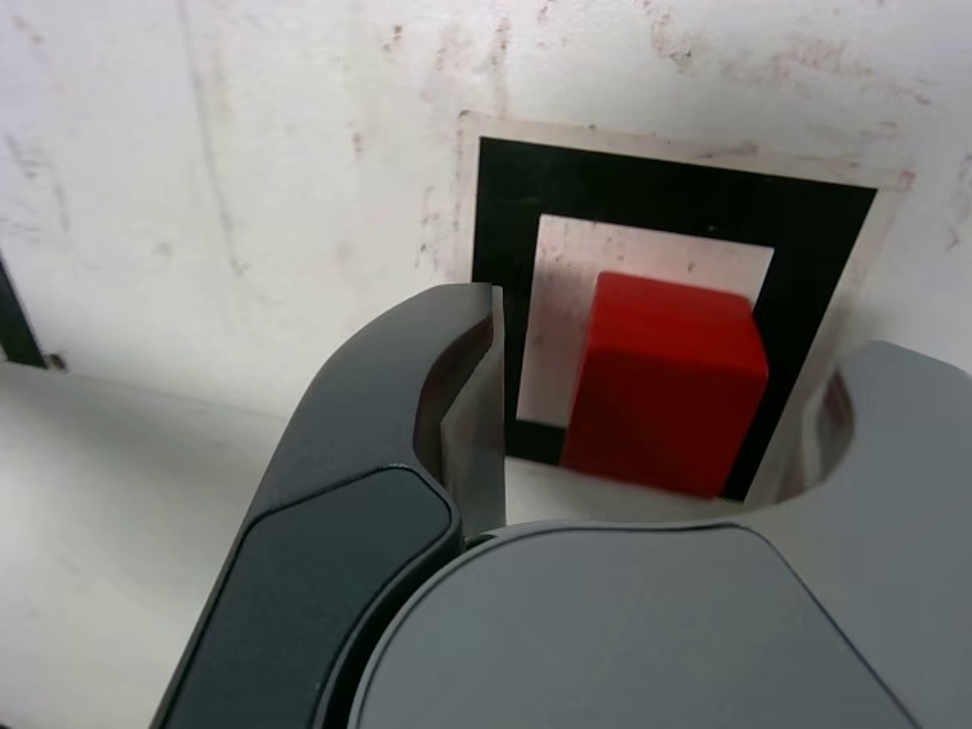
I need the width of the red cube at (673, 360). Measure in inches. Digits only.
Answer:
1.6
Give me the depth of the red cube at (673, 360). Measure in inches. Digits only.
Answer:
5.1
